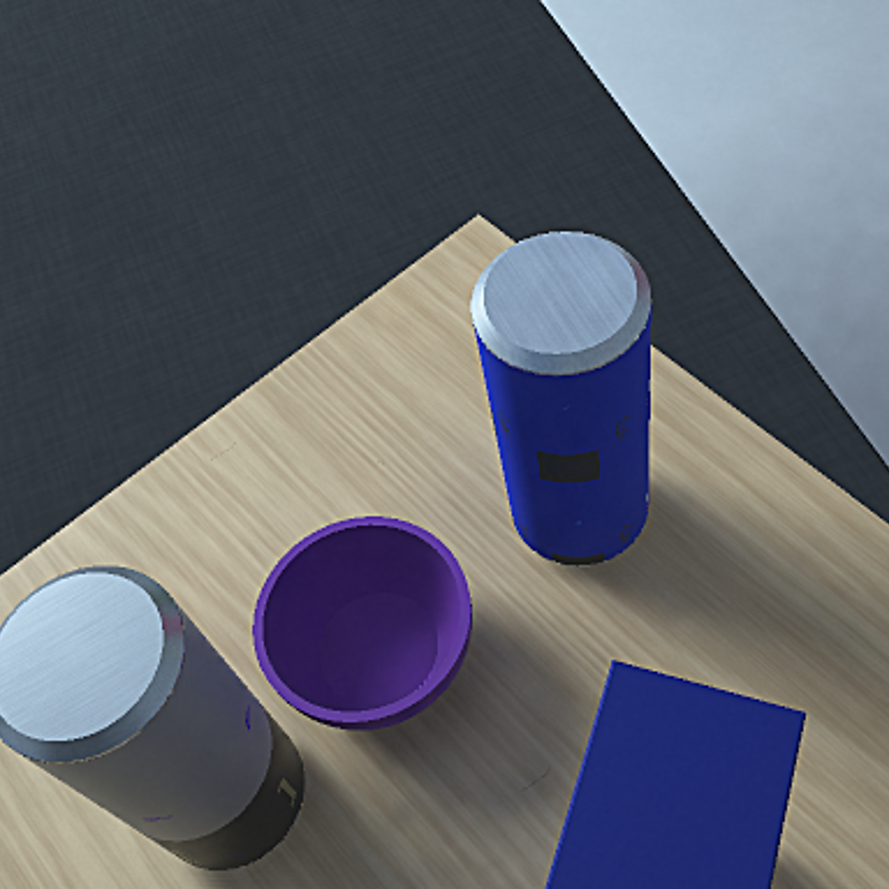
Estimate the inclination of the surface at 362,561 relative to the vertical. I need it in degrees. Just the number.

26

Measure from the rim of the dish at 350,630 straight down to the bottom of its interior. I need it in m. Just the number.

0.031

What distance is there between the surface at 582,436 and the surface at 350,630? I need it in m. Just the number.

0.132

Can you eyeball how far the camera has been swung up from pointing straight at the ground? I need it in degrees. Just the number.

33

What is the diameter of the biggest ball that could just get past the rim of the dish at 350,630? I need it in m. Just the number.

0.070

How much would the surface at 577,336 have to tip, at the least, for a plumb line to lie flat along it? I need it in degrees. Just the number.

89

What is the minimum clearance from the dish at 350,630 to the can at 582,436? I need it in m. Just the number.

0.029

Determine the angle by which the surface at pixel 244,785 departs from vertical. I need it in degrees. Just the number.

0

